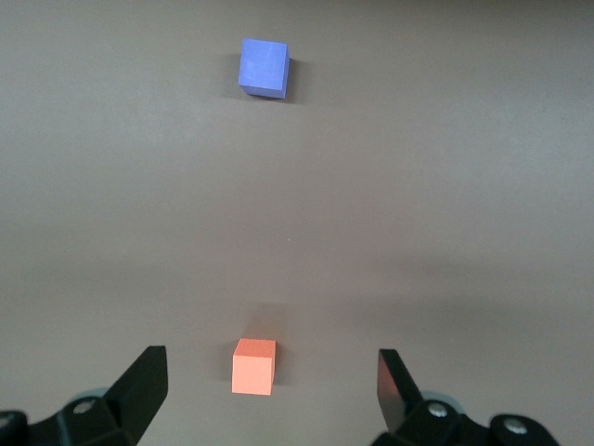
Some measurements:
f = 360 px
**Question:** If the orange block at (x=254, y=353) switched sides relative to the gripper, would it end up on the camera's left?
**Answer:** no

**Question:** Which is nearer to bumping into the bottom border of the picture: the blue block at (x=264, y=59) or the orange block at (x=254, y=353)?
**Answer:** the orange block

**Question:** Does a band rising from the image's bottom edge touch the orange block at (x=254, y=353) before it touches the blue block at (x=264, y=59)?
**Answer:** yes

